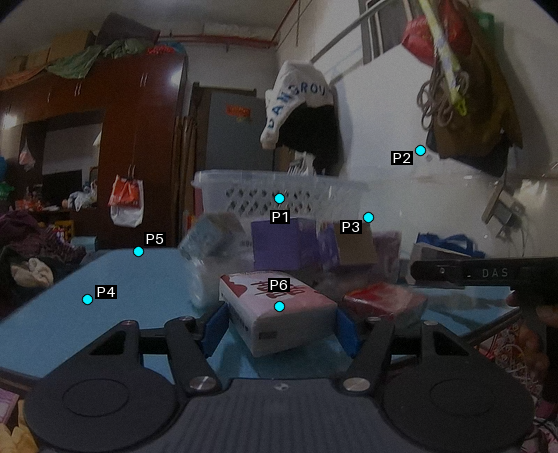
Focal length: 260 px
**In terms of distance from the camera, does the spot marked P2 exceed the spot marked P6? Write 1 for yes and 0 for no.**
1

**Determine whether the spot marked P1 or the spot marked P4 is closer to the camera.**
The spot marked P4

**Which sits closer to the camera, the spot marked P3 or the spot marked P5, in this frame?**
The spot marked P5

